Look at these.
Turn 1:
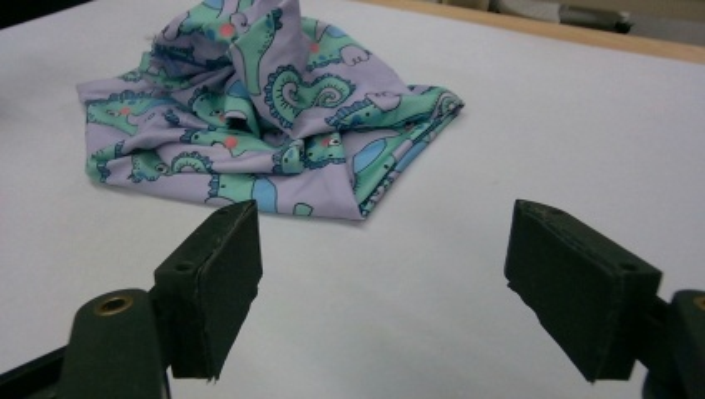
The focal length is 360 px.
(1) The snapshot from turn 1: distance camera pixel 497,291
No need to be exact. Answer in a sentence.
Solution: The z-distance from the camera to pixel 497,291 is 0.16 m.
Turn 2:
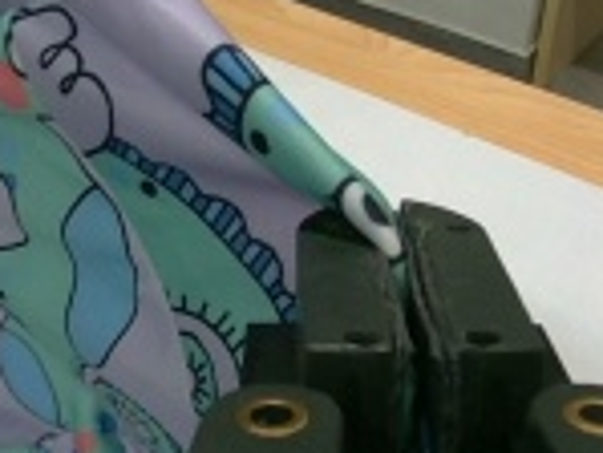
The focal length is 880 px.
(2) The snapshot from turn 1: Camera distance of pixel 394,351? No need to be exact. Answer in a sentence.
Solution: The camera's distance to pixel 394,351 comes out to 0.15 m.
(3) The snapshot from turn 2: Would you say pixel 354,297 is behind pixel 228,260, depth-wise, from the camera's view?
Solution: Nope
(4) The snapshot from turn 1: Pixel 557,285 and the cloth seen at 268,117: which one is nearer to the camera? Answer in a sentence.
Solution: Of pixel 557,285 and the cloth seen at 268,117, the lower depth value goes to pixel 557,285.
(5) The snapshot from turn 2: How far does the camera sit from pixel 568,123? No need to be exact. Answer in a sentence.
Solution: From where the picture was taken, pixel 568,123 is about 0.50 m away.
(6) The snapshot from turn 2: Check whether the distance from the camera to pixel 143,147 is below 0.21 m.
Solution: Yep
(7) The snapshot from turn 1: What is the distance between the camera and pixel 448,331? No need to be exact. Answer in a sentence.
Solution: The camera is separated from pixel 448,331 by 0.15 m.
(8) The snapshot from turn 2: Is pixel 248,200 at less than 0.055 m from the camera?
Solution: Nope
